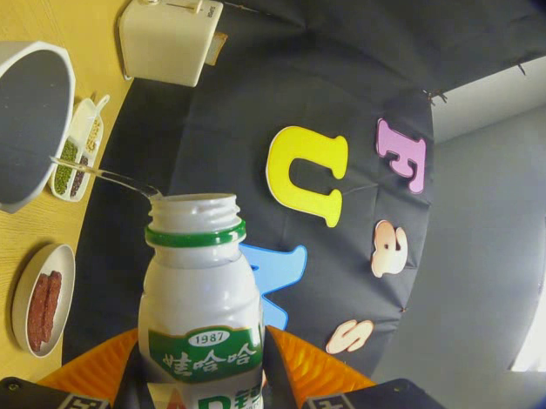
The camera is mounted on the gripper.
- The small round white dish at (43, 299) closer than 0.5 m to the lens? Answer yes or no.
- Yes
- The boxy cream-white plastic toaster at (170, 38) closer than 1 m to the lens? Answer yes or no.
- Yes
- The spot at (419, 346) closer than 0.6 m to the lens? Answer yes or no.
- No
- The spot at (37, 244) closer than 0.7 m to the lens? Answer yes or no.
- Yes
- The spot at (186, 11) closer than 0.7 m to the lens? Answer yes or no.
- Yes
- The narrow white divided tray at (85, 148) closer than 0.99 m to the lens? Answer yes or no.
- Yes
